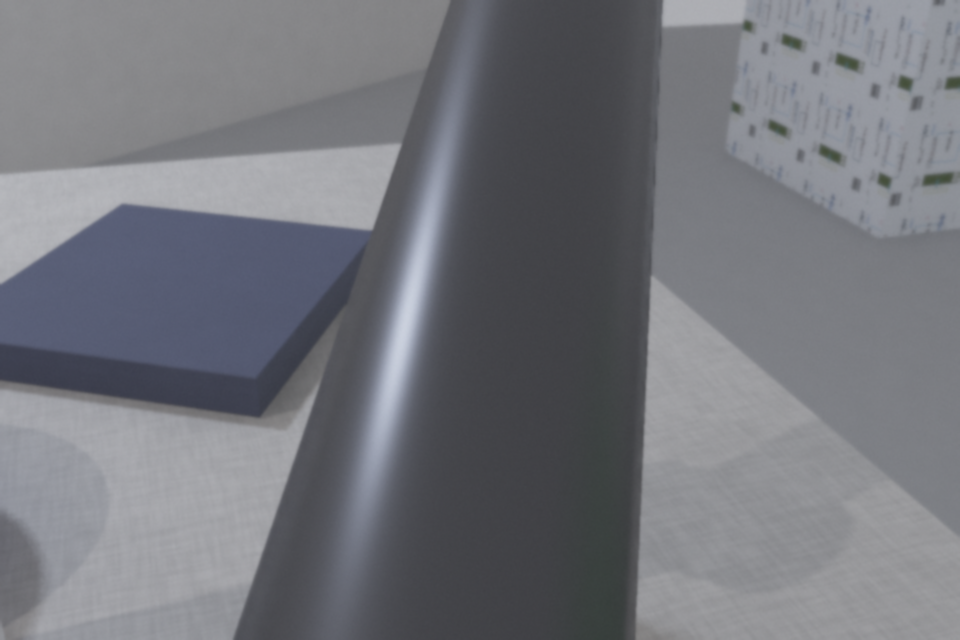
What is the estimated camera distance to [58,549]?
47.0 cm

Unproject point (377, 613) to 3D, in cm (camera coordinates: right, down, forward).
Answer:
(-1.1, 3.0, 10.7)

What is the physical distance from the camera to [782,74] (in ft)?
10.133

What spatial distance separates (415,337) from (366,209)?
736mm

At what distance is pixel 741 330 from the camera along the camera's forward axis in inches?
89.89

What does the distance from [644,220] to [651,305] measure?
54.7cm

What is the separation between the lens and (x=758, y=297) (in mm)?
2437

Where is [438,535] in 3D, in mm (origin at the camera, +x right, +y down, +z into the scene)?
(-5, 24, 114)

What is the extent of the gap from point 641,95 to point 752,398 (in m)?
0.439

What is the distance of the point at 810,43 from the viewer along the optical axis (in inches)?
116.04

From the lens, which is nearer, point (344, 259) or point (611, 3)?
point (611, 3)

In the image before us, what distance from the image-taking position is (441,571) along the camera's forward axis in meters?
0.111

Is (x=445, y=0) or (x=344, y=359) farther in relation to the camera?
(x=445, y=0)

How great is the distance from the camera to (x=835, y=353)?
7.217 ft

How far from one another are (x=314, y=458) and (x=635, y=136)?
0.289ft

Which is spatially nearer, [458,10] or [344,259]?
[458,10]

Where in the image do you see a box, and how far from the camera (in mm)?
(178,307), 633 mm

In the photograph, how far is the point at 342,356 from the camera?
14.6 cm
